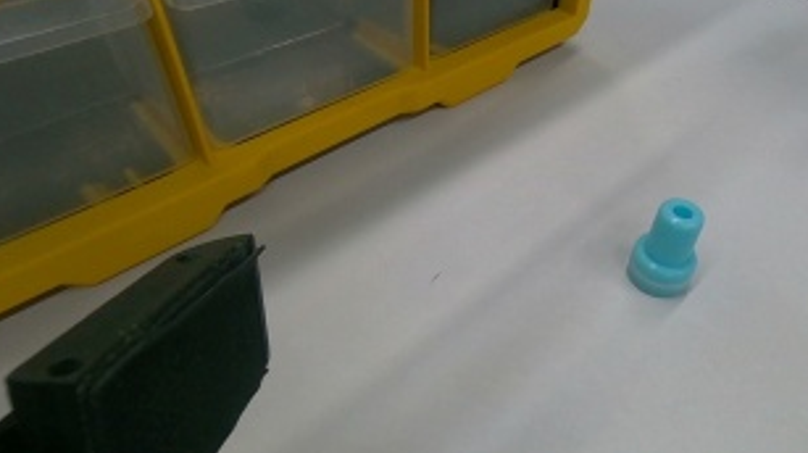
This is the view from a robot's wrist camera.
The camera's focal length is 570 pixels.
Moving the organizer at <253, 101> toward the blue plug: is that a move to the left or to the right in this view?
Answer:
right
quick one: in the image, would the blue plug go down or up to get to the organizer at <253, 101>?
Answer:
up
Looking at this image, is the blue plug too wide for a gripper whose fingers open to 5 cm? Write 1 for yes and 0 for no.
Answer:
0
